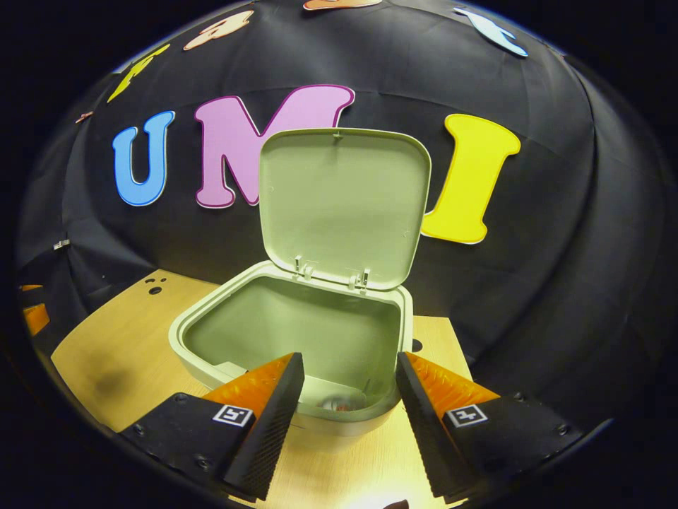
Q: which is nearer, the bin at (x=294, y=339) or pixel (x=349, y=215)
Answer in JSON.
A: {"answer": "pixel (x=349, y=215)"}
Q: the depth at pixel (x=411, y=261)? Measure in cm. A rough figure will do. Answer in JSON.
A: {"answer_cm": 24}
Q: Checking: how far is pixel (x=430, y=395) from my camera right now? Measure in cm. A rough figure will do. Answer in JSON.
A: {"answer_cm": 8}
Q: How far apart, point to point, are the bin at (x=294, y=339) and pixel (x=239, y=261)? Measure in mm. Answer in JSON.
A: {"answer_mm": 303}
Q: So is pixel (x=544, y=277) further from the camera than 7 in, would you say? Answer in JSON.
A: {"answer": true}
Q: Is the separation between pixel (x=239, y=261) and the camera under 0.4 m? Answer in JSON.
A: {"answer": false}
